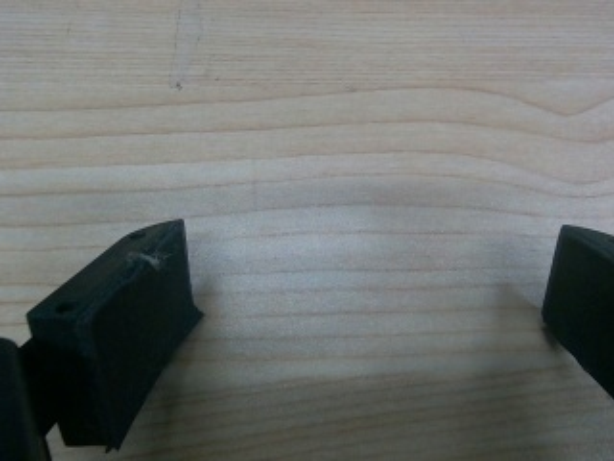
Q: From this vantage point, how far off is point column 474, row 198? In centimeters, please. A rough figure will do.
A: 11 centimeters
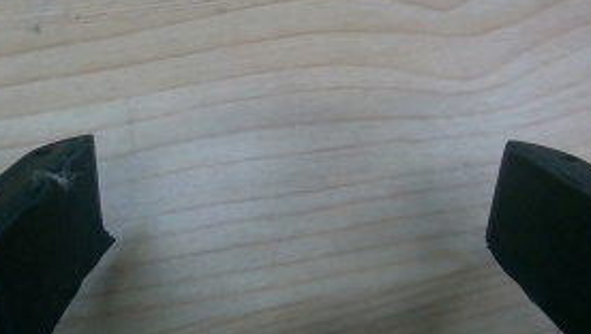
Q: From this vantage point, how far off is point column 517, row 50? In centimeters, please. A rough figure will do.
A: 14 centimeters
